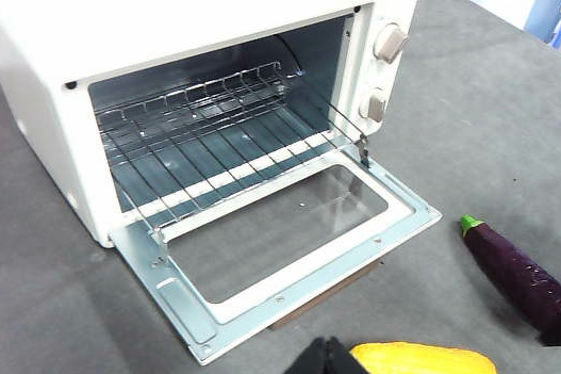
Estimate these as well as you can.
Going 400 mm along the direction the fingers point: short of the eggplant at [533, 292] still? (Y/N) N
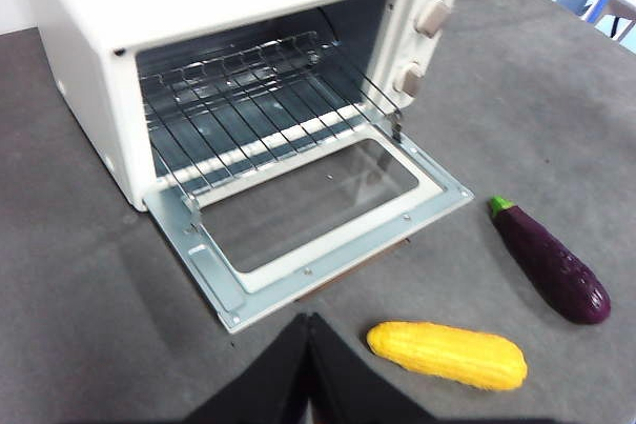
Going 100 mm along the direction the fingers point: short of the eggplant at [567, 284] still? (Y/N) Y
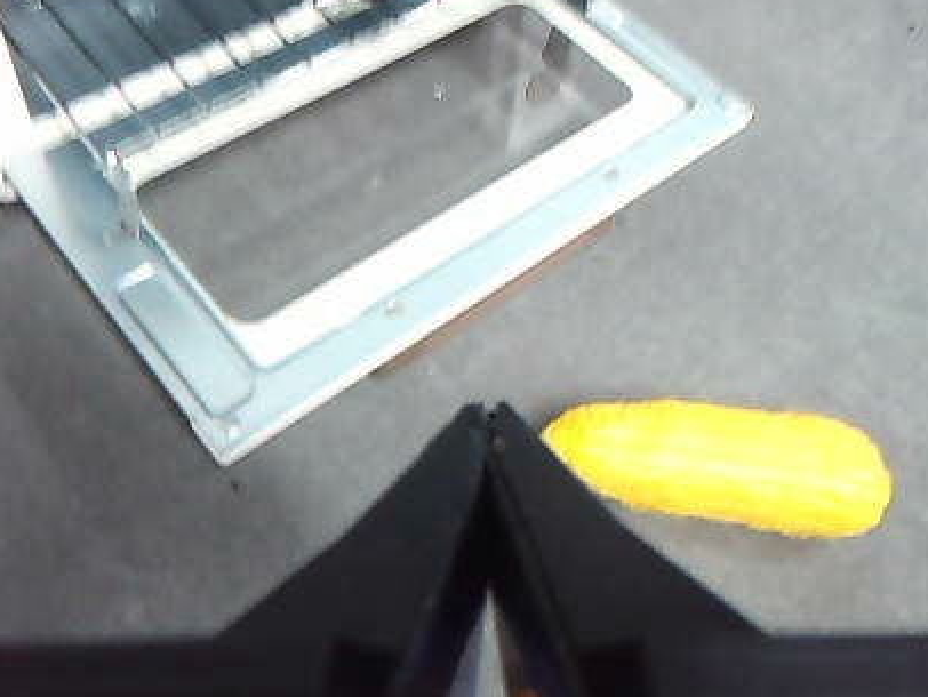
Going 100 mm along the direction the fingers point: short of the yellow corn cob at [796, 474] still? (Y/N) Y
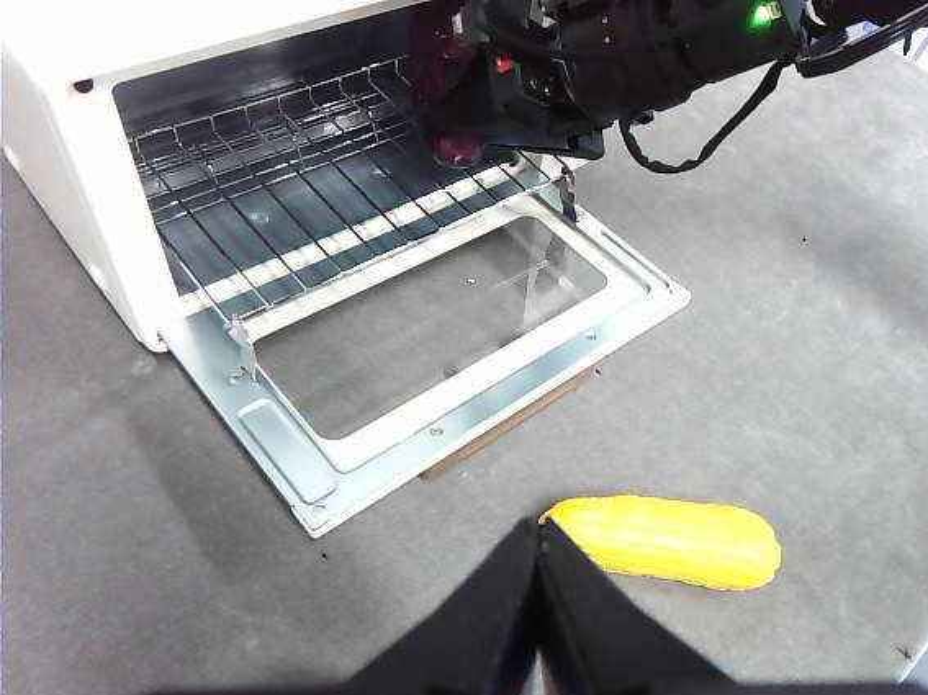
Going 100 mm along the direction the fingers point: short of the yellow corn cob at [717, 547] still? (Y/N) Y
